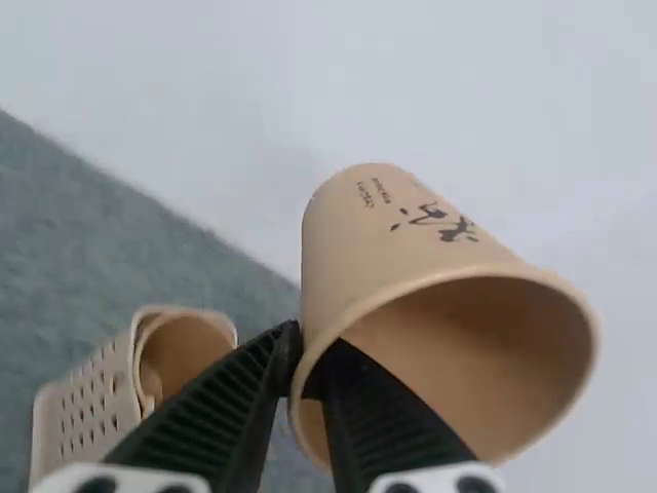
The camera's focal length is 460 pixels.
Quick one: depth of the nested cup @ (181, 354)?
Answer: 34.0 centimetres
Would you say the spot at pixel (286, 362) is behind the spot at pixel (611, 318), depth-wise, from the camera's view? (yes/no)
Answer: no
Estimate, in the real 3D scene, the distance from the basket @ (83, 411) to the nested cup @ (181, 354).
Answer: 7.0 centimetres
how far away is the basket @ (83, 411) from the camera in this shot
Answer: 29.1 centimetres
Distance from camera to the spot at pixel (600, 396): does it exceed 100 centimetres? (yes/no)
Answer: no
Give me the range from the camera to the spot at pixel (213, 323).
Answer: 32.0 centimetres
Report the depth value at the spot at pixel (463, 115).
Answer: 48.9 centimetres
